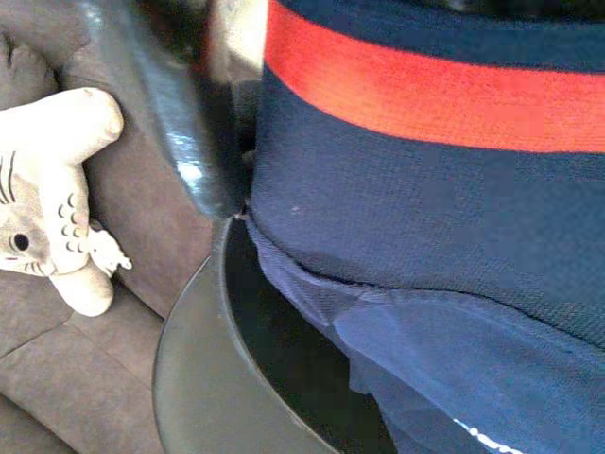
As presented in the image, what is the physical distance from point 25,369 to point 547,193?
0.95m

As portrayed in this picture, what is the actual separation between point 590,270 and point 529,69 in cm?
4.0

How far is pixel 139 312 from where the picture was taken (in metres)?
0.81

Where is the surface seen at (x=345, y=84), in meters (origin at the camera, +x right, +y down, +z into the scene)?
(0.007, -0.026, 0.066)

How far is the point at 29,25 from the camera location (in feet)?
1.96

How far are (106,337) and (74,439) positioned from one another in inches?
7.94

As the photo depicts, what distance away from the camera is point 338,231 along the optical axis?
0.09 m

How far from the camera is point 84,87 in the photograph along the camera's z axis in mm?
591

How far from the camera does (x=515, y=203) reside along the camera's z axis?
71 mm

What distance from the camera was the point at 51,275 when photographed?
734 millimetres

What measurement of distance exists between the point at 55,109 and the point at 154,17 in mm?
613

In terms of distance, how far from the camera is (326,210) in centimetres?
8.5

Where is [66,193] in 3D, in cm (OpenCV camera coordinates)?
(-40.0, -6.3, 62.4)

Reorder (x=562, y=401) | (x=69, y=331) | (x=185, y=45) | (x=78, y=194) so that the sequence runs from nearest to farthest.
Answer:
1. (x=185, y=45)
2. (x=562, y=401)
3. (x=78, y=194)
4. (x=69, y=331)

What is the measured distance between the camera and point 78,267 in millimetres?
732

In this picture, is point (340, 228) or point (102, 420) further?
point (102, 420)

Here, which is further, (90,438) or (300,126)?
(90,438)

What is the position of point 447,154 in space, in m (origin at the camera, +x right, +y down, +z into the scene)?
(0.026, -0.014, 0.069)

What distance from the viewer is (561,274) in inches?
2.96

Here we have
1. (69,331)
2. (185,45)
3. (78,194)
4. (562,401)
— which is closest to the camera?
(185,45)

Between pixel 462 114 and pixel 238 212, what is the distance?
5.7 centimetres
